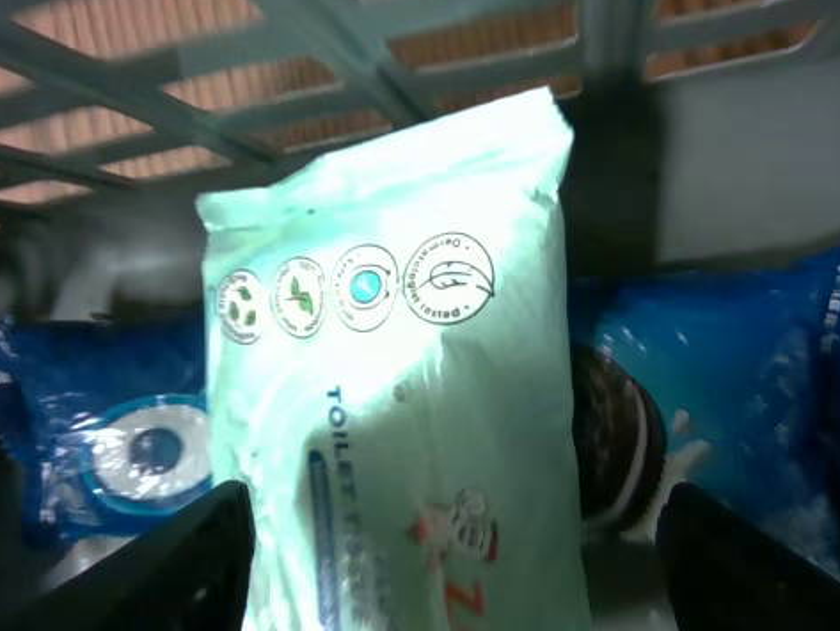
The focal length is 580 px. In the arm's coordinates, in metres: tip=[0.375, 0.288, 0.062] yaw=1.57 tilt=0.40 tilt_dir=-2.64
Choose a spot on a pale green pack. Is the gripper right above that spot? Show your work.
Pale green pack: pixel (395, 347)
Spot straight below the gripper: (445, 517)
Gap right in the image ≈ -0.006 m
Gap up in the image ≈ 0.030 m
Image right, in the arm's axes = (cos(yaw), sin(yaw)) = (cos(1.57), sin(1.57)) = (0.001, 1.000)
Image up, in the arm's axes = (-sin(yaw), cos(yaw)) = (-1.000, 0.001)
Move = gap right × image right + gap up × image up = -0.006 × (0.001, 1.000) + 0.030 × (-1.000, 0.001) = (-0.030, -0.006) m
Target = tip + move = (0.375, 0.288) + (-0.030, -0.006) = (0.345, 0.282) m
Length of the move = √((-0.030)² + (-0.006)²) = 0.031 m
Lined up (within 0.02 m)? 0.031 ≥ 0.02, so no
